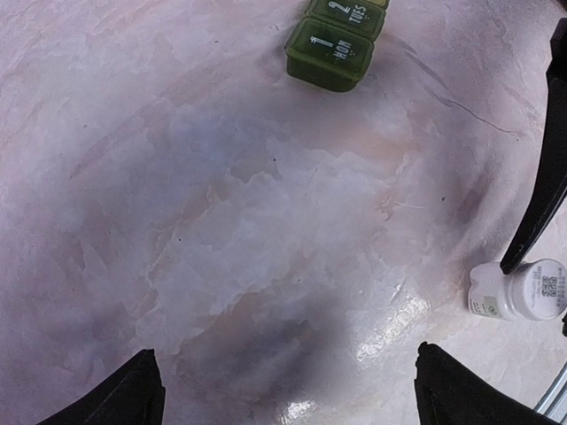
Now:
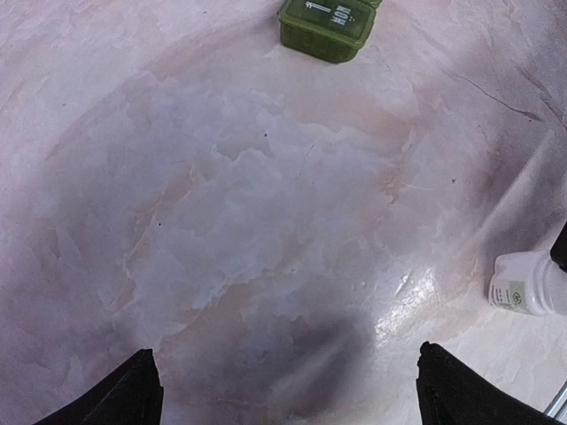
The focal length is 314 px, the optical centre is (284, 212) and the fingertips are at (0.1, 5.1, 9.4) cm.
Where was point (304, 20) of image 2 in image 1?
[309, 55]
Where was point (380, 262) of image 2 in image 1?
[376, 273]
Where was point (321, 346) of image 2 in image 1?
[324, 347]
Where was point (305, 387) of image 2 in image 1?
[310, 385]
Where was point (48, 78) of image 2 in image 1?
[68, 99]
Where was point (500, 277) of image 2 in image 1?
[476, 289]
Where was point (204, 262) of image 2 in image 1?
[220, 273]
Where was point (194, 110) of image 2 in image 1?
[209, 135]
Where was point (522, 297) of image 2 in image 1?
[495, 307]
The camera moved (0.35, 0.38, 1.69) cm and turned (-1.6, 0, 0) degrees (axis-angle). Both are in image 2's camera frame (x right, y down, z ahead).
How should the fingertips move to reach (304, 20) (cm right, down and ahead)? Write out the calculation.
In image 1: (309, 55)
Lens distortion: too large to triangulate
Depth by eye ≈ 11.7 cm
Right of the camera ≈ 0.9 cm
Down from the camera ≈ -8.2 cm
Offset = (right, down, depth) - fingertips = (0.9, -8.2, 11.7) - (0.1, 5.1, 9.4) = (0.8, -13.3, 2.3) cm
Would the fingertips close on that exact spot? no
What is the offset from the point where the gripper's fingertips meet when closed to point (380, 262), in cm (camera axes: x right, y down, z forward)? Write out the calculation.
In image 1: (376, 273)
Lens distortion: small
Corrected for the turn = (376, 273) rotated by (1.6, 0, 0) degrees = (376, 264)
Disparity in x = 376 - 380 = -4 px, too small to triangulate
Depth by eye ≈ 12.8 cm
Right of the camera ≈ 4.1 cm
Down from the camera ≈ 2.1 cm
Offset = (right, down, depth) - fingertips = (4.1, 2.1, 12.8) - (0.1, 5.1, 9.4) = (4.0, -3.0, 3.4) cm
Would the fingertips close on that exact spot? no
